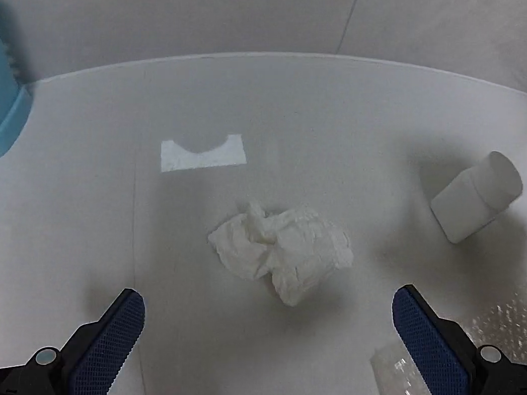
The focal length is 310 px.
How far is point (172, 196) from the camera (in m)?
0.193
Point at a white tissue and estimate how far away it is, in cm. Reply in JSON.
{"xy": [296, 246], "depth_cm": 18.6}
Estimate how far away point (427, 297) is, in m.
0.184
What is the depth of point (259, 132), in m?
0.229
